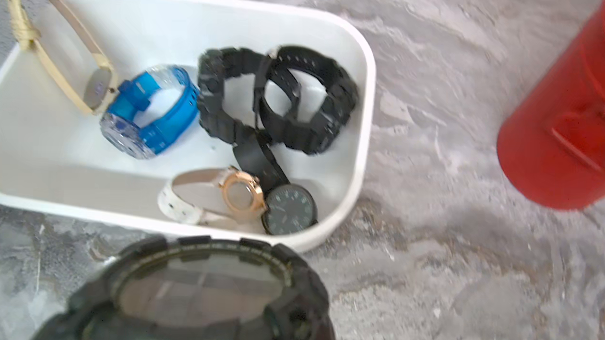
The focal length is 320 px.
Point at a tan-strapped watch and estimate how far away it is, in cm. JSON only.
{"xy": [98, 96], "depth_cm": 26.3}
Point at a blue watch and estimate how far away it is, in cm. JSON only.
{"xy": [139, 141], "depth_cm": 23.7}
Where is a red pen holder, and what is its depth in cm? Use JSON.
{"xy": [597, 127], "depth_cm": 18.3}
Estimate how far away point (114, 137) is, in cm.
23.7
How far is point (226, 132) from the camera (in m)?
0.242
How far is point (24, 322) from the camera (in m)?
0.231
